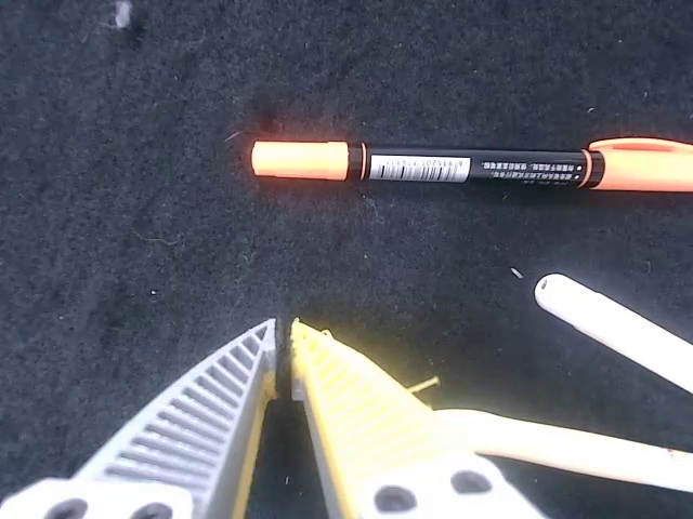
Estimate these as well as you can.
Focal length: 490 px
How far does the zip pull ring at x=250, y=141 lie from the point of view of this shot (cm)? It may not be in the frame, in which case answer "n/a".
n/a
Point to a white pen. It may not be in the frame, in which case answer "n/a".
x=617, y=330
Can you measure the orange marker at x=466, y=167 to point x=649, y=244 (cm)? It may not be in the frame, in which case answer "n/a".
6.4 centimetres.
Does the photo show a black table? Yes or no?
Yes.
